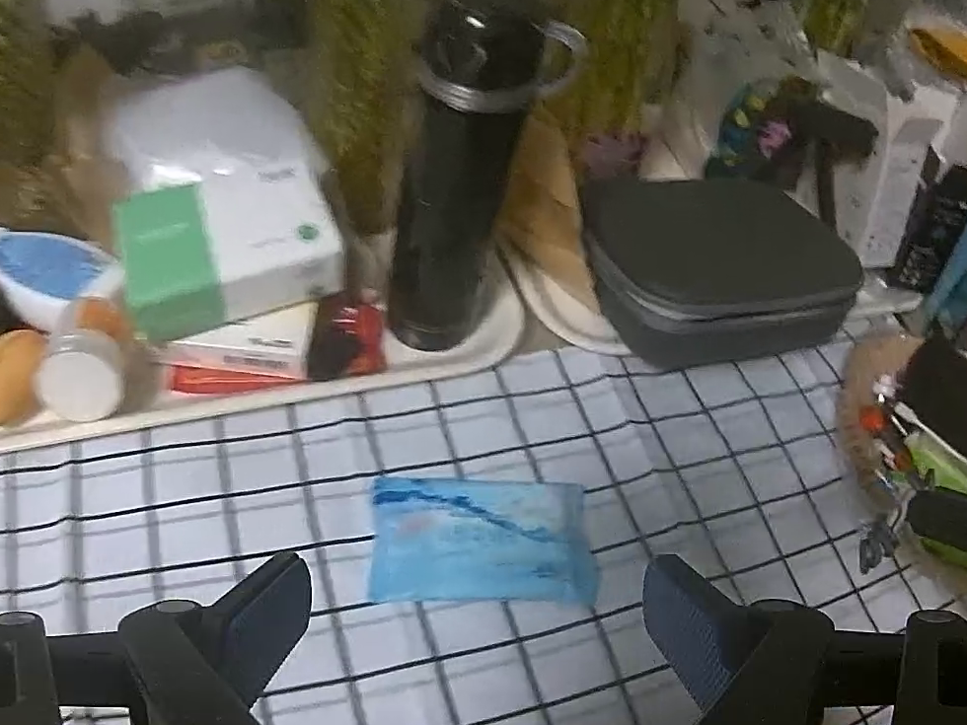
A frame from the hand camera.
What is the maximum extent of the light blue soft pack @ <448, 542>?
(a) 6.9 centimeters
(b) 12.1 centimeters
=> b
